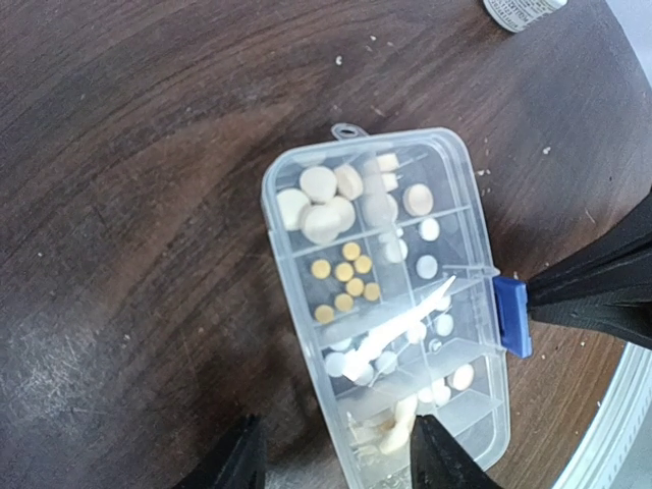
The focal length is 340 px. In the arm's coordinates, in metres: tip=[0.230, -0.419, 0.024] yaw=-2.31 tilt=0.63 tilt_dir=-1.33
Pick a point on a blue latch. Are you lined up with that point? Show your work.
Blue latch: pixel (510, 290)
Spot straight below the gripper: (338, 432)
Offset right in the picture ≈ 0.056 m
Offset up in the picture ≈ 0.042 m
Picture right, in the arm's axes = (cos(yaw), sin(yaw)) = (cos(-2.31), sin(-2.31)) = (-0.674, -0.739)
Picture up, in the arm's axes = (-sin(yaw), cos(yaw)) = (0.739, -0.674)
Move = offset right × picture right + offset up × picture up = 0.056 × (-0.674, -0.739) + 0.042 × (0.739, -0.674) = (-0.007, -0.070) m
Goal = tip + move = (0.230, -0.419) + (-0.007, -0.070) = (0.223, -0.489) m
Length of the move = √((-0.007)² + (-0.070)²) = 0.070 m
Lined up (within 0.02 m)? 0.070 ≥ 0.02, so no
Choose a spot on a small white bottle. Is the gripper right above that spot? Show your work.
Small white bottle: pixel (514, 14)
Spot straight below the gripper: (338, 432)
Offset right in the picture ≈ 0.102 m
Offset up in the picture ≈ 0.190 m
Picture right, in the arm's axes = (cos(yaw), sin(yaw)) = (cos(-2.31), sin(-2.31)) = (-0.674, -0.739)
Picture up, in the arm's axes = (-sin(yaw), cos(yaw)) = (0.739, -0.674)
Move = offset right × picture right + offset up × picture up = 0.102 × (-0.674, -0.739) + 0.190 × (0.739, -0.674) = (0.072, -0.203) m
Goal = tip + move = (0.230, -0.419) + (0.072, -0.203) = (0.302, -0.622) m
Length of the move = √(0.072² + (-0.203)²) = 0.215 m
Lined up (within 0.02 m)? 0.215 ≥ 0.02, so no
